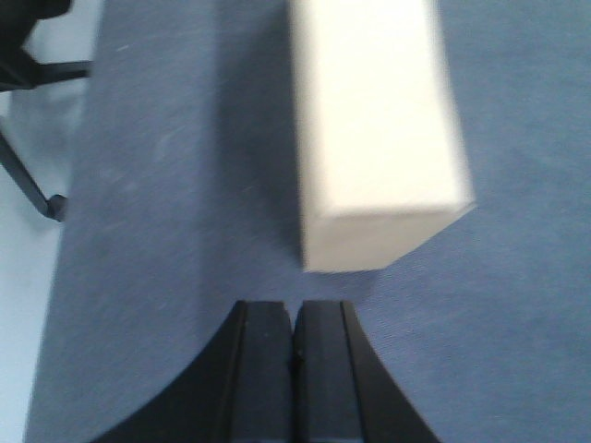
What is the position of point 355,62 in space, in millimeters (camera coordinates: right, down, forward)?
(33, -62, 203)

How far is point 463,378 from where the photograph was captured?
0.307m

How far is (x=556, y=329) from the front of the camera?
1.054 ft

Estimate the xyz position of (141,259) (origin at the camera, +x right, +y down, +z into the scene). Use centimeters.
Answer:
(-9.6, 4.1, 31.5)

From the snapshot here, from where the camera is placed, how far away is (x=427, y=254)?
12.99 inches

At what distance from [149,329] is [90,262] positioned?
6.2cm

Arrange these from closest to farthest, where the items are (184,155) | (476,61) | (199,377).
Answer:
(199,377)
(184,155)
(476,61)

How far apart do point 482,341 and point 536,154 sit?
15.6cm

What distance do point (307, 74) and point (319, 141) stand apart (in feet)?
0.119

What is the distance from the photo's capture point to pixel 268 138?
348 millimetres

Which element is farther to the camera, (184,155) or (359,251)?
(184,155)

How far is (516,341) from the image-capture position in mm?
317

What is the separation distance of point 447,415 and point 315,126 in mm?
222

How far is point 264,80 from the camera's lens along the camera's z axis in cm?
36.3

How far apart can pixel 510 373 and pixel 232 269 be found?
0.202 m

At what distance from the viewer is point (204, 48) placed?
1.209 feet

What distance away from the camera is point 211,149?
0.342 m

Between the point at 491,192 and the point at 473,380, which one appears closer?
the point at 473,380

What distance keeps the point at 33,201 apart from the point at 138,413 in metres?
1.025

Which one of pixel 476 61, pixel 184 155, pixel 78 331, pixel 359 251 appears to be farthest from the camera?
pixel 476 61

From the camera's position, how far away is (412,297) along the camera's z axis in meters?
0.320

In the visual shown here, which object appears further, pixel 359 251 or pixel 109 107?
pixel 109 107

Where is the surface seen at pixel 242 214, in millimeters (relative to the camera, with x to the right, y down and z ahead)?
(-29, 10, 329)
